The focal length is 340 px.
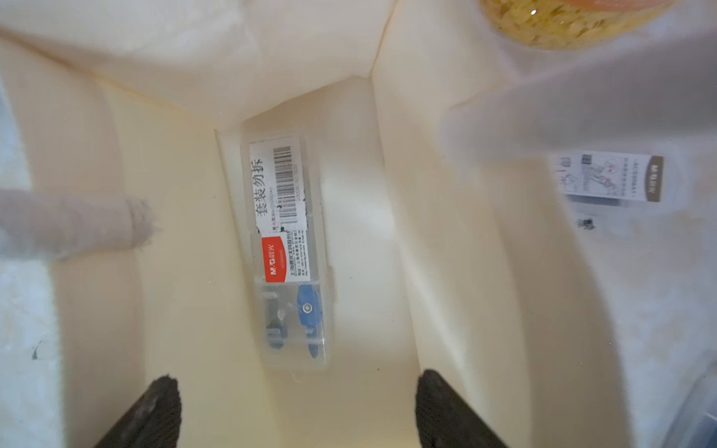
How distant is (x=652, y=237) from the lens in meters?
0.239

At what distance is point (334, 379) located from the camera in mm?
219

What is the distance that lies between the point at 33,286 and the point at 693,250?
0.416 metres

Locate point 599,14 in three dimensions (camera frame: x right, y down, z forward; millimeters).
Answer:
(117, -97, 187)

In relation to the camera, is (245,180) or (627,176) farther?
(627,176)

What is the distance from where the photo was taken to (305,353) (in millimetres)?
215

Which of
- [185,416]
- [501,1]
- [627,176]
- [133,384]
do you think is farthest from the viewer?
[627,176]

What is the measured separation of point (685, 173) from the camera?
0.240m

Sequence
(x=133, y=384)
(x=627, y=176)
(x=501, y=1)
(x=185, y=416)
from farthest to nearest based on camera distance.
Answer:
(x=627, y=176) > (x=501, y=1) > (x=185, y=416) > (x=133, y=384)

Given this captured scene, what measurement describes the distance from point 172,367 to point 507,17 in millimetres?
238

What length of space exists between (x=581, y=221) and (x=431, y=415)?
18.4 centimetres

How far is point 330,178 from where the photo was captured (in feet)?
0.684

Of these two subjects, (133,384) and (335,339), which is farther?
(335,339)

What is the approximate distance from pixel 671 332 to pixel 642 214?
0.222ft

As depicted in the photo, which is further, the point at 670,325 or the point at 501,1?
the point at 670,325

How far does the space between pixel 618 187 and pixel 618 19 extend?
0.091 m

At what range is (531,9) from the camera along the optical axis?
19.2 centimetres

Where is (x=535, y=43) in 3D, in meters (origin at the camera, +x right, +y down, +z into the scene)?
(0.101, -0.099, 0.214)

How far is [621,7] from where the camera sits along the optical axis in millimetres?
181

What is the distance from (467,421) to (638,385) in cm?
21.6

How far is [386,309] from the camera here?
0.220 meters

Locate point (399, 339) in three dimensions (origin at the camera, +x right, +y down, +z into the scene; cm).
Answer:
(2.3, 6.6, 22.2)

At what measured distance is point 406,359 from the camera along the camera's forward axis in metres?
0.224
